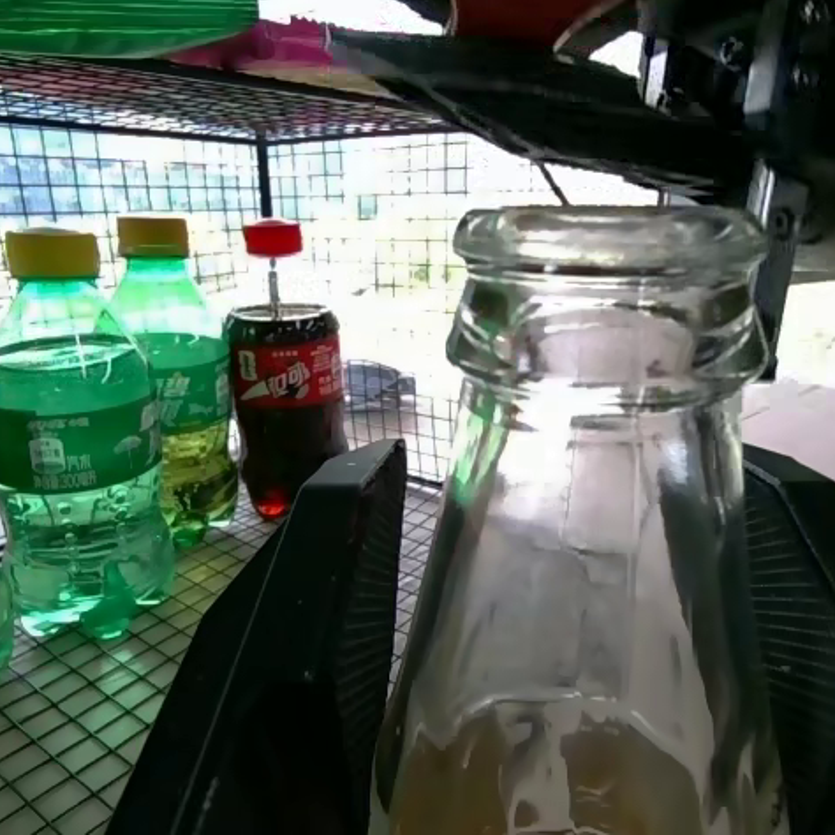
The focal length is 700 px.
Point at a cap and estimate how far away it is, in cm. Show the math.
Pixel: (39, 252)
Endpoints: (52, 227), (53, 276)
Span in pixels = sqrt((53 - 52)^2 + (276 - 227)^2) = 49 px
Actual span ≈ 1.8 cm
Depth = focal length * actual span / span in pixels = 700 * 1.8 / 49 = 25.7 cm
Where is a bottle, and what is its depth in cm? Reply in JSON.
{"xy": [71, 420], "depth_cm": 25.1}
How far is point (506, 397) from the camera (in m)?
0.078
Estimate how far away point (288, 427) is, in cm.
36.8
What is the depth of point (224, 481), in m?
0.362
